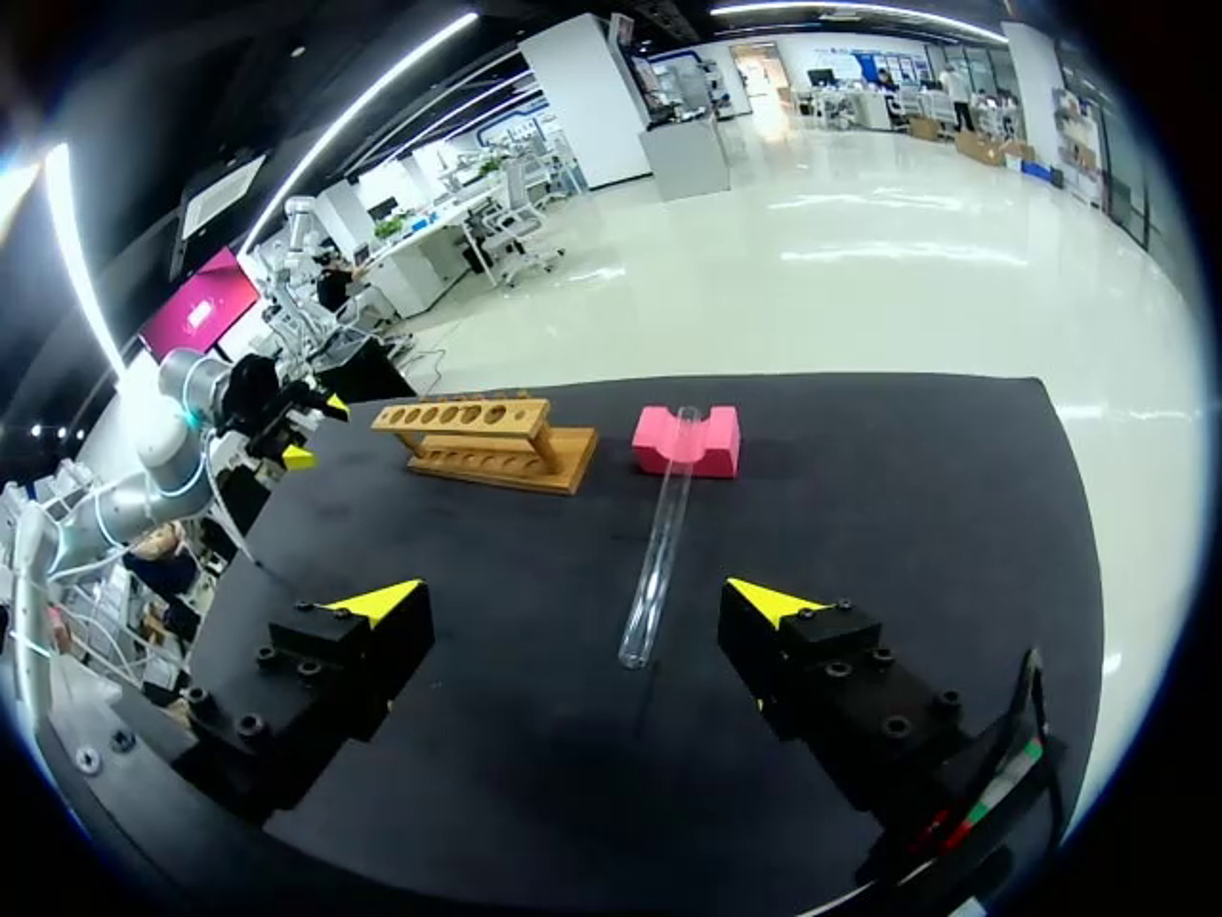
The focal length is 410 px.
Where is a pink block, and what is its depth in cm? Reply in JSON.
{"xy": [715, 440], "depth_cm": 29.1}
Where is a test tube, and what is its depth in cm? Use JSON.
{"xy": [676, 482], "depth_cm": 32.2}
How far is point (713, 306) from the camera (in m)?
1.90
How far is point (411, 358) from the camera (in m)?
2.91
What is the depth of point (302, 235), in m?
1.99
